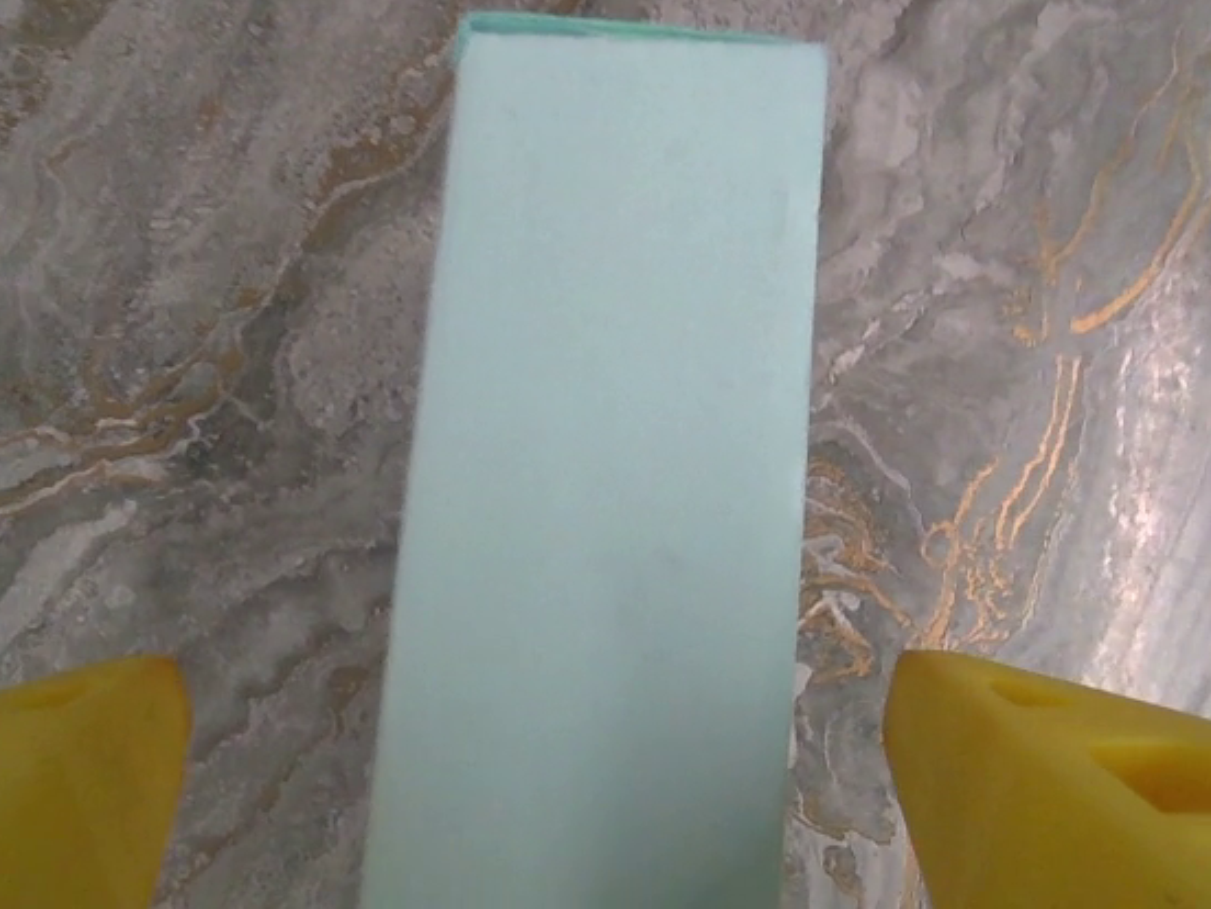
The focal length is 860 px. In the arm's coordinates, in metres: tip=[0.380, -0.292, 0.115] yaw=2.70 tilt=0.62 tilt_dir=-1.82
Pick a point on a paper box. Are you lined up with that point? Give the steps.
Paper box: at (597, 468)
Spot straight below the gripper: (534, 707)
Offset right in the picture ~ 0.008 m
Offset up in the picture ~ 0.025 m
Picture right, in the arm's axes = (cos(yaw), sin(yaw)) = (cos(2.70), sin(2.70)) = (-0.904, 0.427)
Picture up, in the arm's axes = (-sin(yaw), cos(yaw)) = (-0.427, -0.904)
Move = offset right * picture right + offset up * picture up = 0.008 * (-0.904, 0.427) + 0.025 * (-0.427, -0.904) = (-0.018, -0.019) m
New position = tip + move = (0.380, -0.292) + (-0.018, -0.019) = (0.362, -0.311) m
Distance to move = sqrt((-0.018)**2 + (-0.019)**2) = 0.026 m
Lined up (within 0.02 m)? 0.026 >= 0.02, so no
